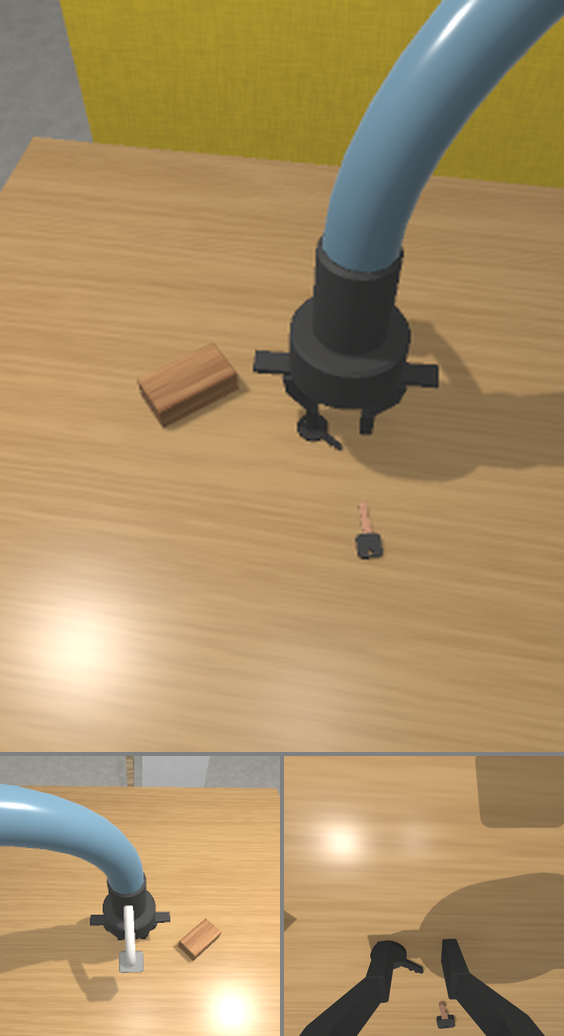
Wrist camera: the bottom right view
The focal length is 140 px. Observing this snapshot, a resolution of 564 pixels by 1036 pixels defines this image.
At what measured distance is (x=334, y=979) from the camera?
4.48 inches

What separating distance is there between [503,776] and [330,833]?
81 millimetres

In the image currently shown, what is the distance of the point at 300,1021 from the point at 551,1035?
0.282 m

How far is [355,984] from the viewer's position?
0.118m

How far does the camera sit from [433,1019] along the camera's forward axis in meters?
0.149

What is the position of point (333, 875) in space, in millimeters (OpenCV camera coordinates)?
(-49, -11, 76)

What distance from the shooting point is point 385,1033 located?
159 mm

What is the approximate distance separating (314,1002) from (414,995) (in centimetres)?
9.2

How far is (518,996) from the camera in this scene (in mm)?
137

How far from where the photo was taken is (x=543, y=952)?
11.1 centimetres

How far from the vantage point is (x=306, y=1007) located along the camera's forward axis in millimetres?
130

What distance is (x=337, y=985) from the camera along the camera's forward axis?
0.118 metres

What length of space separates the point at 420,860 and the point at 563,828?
71 mm

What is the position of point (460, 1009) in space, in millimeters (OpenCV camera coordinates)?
(36, 112, 143)

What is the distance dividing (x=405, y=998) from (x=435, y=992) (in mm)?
28

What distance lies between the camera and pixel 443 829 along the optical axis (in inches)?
2.70

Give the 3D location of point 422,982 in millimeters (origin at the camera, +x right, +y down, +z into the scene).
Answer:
(-2, 73, 121)

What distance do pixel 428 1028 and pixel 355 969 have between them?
0.379 ft
